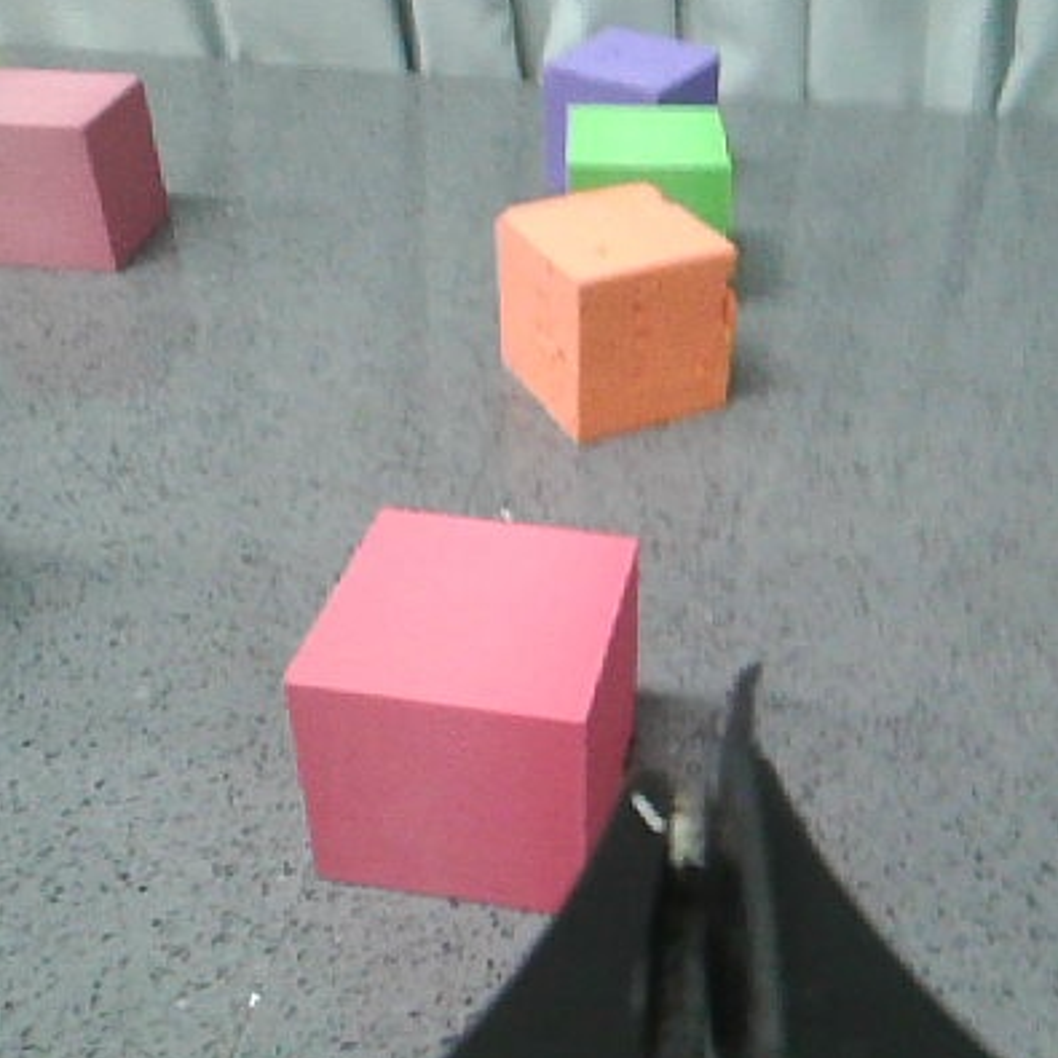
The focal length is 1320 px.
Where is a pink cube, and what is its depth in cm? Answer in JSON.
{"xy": [459, 684], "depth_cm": 26.4}
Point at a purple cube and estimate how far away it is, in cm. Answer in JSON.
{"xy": [625, 68], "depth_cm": 58.1}
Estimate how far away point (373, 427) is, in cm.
45.1
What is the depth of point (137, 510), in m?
0.406
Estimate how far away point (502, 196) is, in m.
0.616
